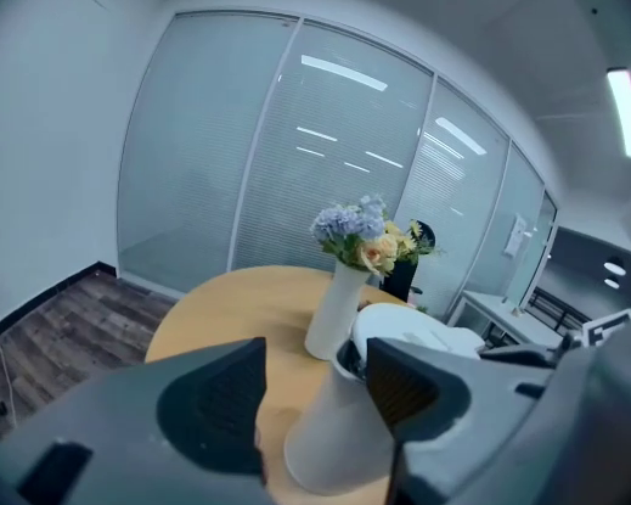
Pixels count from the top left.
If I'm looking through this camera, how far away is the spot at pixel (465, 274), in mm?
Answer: 1538mm
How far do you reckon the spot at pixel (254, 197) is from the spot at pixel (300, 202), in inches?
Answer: 12.1in
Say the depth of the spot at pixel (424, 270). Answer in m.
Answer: 1.455m
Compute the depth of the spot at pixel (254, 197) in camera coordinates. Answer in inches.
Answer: 45.1in
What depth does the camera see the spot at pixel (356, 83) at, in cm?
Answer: 95.2cm
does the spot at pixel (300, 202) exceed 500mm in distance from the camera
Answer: yes
